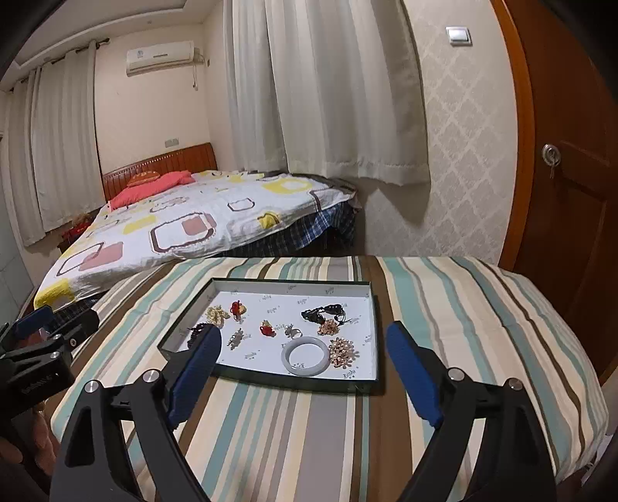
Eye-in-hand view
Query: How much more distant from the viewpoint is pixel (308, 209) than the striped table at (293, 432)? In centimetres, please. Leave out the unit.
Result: 75.3
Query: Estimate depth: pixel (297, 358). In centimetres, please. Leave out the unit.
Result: 33.1
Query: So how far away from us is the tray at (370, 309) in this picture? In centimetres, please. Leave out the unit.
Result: 39.2
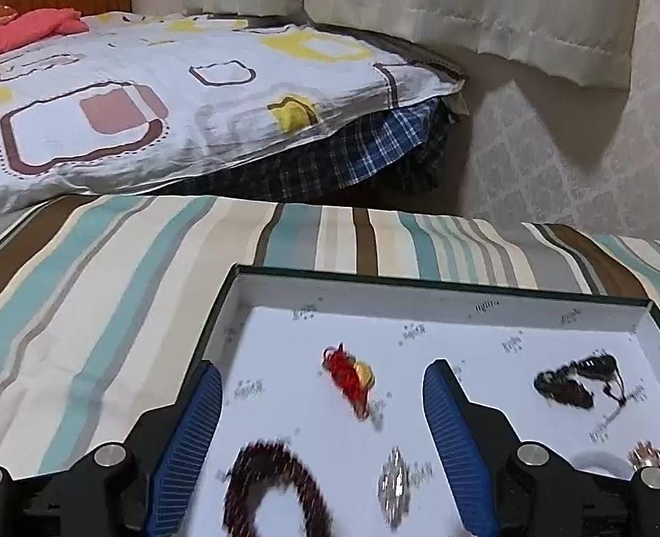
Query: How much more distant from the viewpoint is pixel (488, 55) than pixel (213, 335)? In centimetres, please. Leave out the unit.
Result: 58.9
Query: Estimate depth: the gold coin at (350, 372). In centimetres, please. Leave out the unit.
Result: 25.1
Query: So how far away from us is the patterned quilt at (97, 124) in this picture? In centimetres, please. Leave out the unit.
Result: 54.3
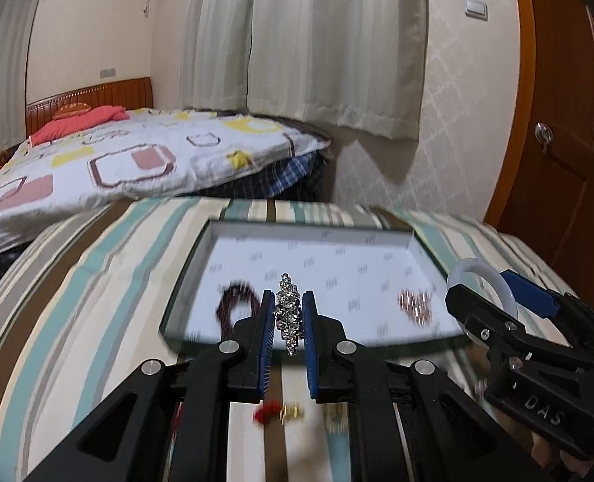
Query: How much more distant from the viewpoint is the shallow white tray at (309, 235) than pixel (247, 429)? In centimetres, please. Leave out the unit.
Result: 22.5
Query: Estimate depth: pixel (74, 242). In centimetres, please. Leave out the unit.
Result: 31.8
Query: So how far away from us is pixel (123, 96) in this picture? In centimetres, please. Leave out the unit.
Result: 174.1
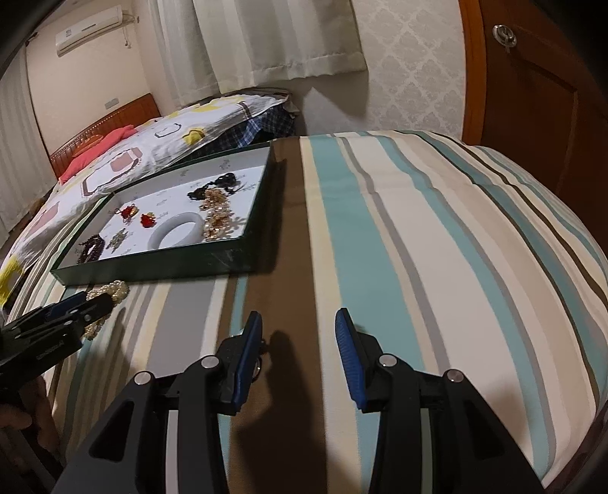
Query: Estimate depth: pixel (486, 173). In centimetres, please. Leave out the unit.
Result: 23.9
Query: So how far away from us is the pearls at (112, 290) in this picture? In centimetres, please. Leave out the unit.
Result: 17.6
